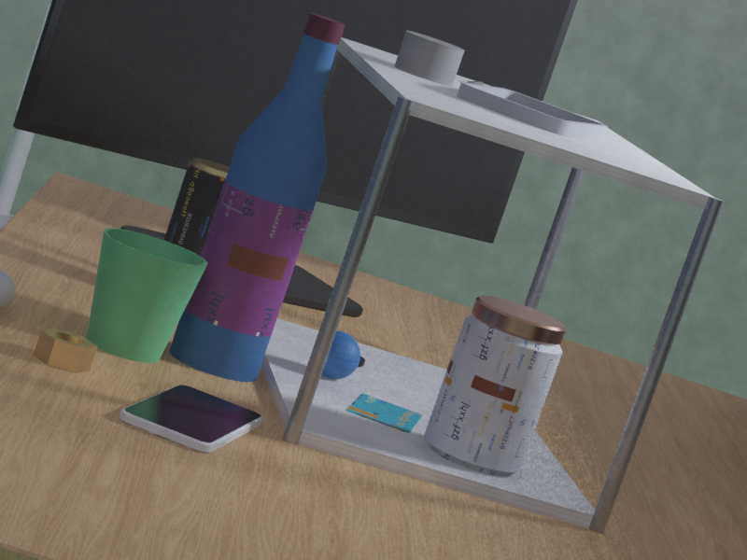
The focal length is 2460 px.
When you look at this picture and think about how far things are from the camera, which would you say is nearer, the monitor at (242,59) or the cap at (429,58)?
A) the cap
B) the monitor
A
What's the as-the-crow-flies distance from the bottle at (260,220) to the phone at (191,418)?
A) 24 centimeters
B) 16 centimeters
A
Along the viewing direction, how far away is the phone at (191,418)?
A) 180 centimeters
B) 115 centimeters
A
